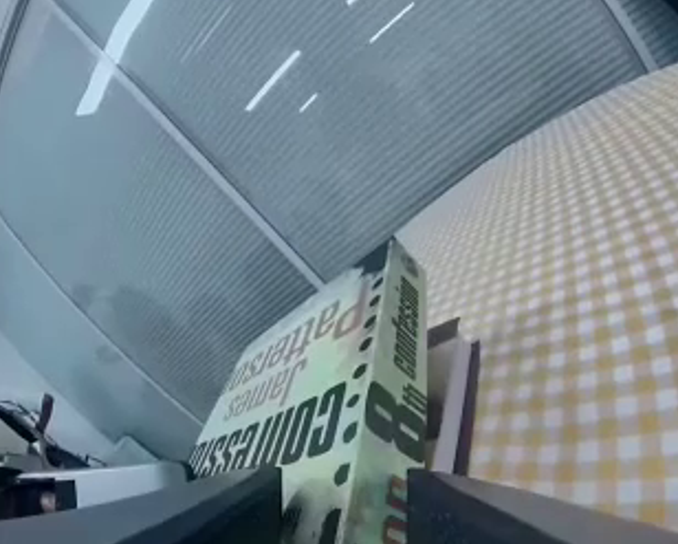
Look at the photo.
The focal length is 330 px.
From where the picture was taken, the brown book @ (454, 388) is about 197 millimeters away.
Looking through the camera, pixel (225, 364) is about 1305 millimeters away.
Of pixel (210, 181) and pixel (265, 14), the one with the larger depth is pixel (210, 181).
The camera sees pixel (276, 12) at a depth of 749 millimeters.
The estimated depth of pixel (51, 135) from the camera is 1026 millimeters.
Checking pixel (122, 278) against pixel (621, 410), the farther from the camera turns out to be pixel (122, 278).
